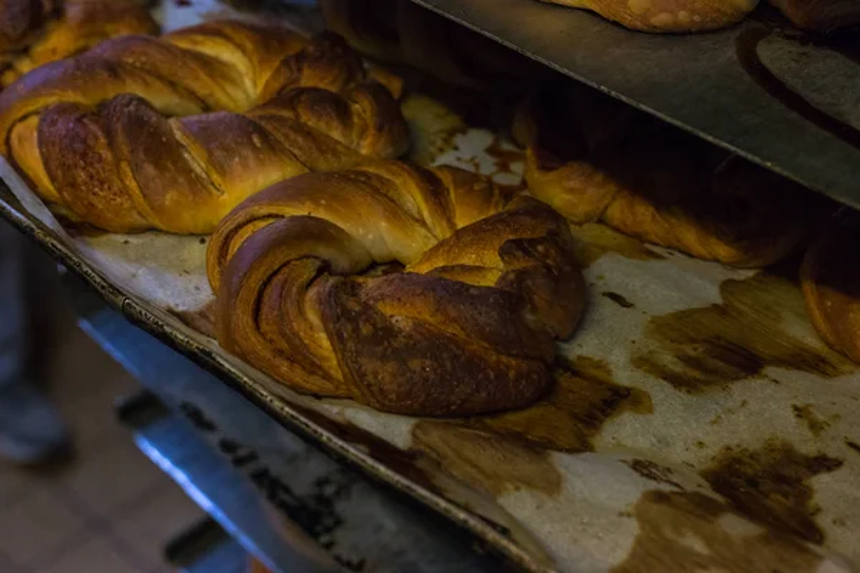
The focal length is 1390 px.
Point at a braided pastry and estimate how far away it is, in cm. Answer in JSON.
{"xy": [407, 314], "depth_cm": 55.2}
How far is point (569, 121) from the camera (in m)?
0.695
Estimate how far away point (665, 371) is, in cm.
58.6
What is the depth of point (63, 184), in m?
0.637
